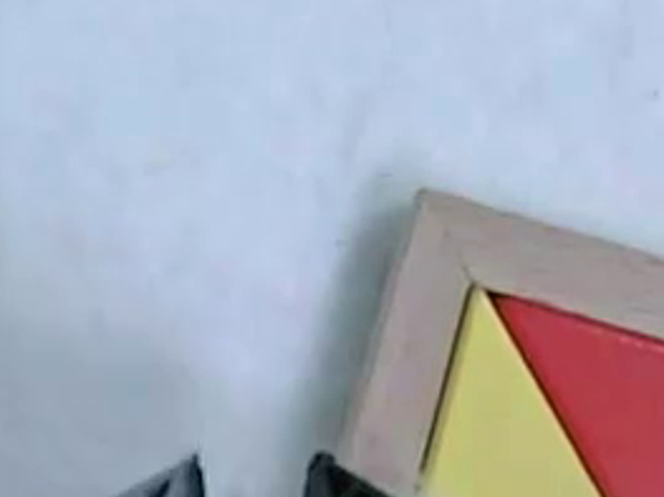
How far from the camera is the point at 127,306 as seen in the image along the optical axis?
0.470 feet

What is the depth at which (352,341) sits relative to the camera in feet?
0.478

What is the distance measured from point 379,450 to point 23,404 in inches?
1.77

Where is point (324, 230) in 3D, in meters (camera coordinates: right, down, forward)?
(-0.001, -0.002, 0.147)

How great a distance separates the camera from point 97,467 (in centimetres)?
14.1

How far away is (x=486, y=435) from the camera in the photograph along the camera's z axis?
0.137 meters

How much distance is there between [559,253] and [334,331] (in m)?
0.029

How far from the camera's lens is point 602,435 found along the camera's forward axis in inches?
5.45

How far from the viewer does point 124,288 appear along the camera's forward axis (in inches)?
5.65

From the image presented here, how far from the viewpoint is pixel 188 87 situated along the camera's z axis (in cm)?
14.7

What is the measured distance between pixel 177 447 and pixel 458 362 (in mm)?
37

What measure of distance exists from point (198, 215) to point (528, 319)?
4.3 centimetres

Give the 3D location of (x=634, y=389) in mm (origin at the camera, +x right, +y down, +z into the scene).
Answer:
(36, 17, 139)

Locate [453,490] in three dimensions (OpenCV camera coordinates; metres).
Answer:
(0.014, 0.029, 0.136)

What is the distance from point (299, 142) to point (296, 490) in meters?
0.045

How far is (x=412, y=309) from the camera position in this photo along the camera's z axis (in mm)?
138

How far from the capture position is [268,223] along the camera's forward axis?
14.6cm
